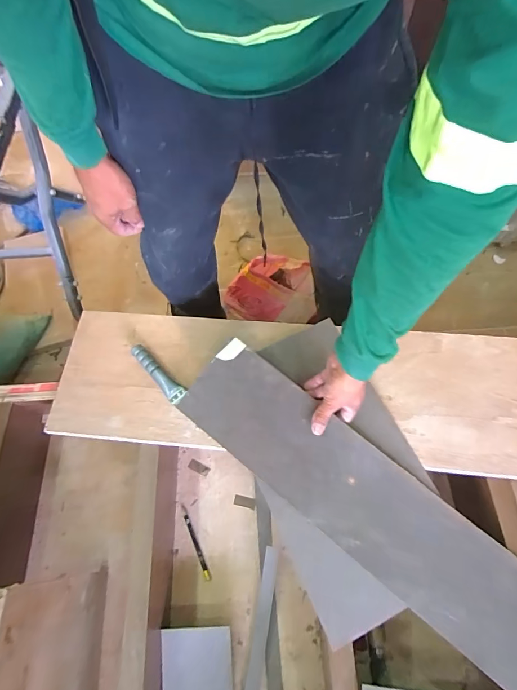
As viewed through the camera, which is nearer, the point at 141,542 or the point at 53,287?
the point at 141,542

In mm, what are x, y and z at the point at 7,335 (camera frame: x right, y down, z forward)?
(-701, -26, 1027)

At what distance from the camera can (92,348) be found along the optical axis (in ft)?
2.391

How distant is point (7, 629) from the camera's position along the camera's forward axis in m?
0.443

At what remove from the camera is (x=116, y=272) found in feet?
4.025

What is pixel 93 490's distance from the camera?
2.563 ft

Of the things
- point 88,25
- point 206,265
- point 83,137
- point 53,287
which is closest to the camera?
point 88,25

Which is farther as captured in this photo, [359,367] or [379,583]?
[379,583]

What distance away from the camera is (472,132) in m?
0.243

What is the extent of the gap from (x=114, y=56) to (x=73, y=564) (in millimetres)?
839

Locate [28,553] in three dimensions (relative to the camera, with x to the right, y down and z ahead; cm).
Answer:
(-45.0, 40.7, 72.0)

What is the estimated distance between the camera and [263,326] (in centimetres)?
73.3

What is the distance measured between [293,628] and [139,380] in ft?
1.757

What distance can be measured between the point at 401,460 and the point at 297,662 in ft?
1.342

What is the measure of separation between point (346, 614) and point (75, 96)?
77.4cm

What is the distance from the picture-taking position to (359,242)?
0.644 m

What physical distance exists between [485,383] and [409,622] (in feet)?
1.458

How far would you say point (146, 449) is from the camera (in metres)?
0.669

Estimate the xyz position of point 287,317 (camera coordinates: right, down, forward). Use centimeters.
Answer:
(8.4, -8.1, 107.3)

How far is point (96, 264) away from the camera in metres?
1.212

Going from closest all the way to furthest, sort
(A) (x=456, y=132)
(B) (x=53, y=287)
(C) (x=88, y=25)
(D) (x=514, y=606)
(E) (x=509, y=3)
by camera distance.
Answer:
(E) (x=509, y=3)
(A) (x=456, y=132)
(C) (x=88, y=25)
(D) (x=514, y=606)
(B) (x=53, y=287)

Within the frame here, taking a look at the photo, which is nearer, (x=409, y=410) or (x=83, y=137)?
(x=83, y=137)

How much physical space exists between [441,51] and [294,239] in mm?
1073
